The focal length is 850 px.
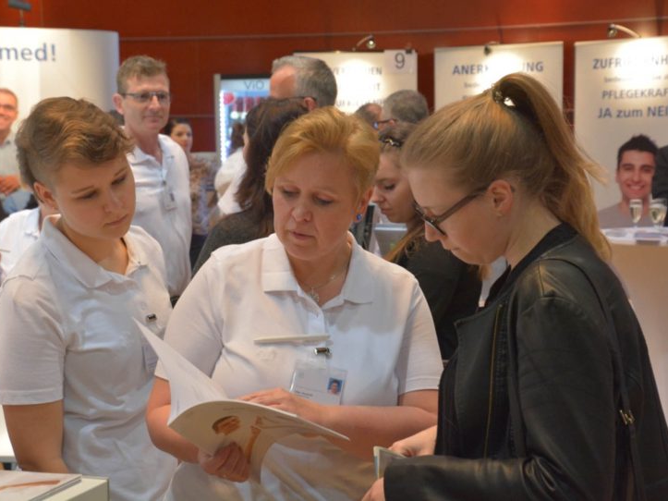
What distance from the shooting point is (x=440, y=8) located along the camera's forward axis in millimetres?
10196

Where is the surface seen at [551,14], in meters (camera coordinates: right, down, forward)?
(2.52, -2.73, 9.84)

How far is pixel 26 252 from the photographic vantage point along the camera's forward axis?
6.25ft

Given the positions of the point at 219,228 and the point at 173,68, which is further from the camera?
the point at 173,68

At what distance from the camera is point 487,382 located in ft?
4.16

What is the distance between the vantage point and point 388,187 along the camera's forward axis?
2.71 m

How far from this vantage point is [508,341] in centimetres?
123

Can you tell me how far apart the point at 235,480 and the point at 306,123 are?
2.43ft

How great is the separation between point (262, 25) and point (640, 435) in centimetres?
985

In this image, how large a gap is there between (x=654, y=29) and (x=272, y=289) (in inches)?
349

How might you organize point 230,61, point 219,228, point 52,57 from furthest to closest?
point 230,61 > point 52,57 > point 219,228

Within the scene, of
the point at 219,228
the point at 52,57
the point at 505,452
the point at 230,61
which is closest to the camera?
the point at 505,452

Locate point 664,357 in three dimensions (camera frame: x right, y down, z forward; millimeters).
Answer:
(1766, 570, 4532)

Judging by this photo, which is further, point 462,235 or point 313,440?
point 313,440

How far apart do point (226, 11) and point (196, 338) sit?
942 cm

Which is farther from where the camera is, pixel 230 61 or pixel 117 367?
pixel 230 61

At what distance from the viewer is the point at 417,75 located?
1003cm

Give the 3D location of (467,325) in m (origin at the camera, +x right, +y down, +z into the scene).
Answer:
(0.21, 0.12, 1.34)

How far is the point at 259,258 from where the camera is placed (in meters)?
1.85

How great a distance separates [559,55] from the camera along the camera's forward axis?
9.02 metres

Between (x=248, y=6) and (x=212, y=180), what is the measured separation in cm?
458

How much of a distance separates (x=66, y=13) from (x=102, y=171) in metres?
9.54

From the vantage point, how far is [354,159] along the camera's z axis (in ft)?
5.92
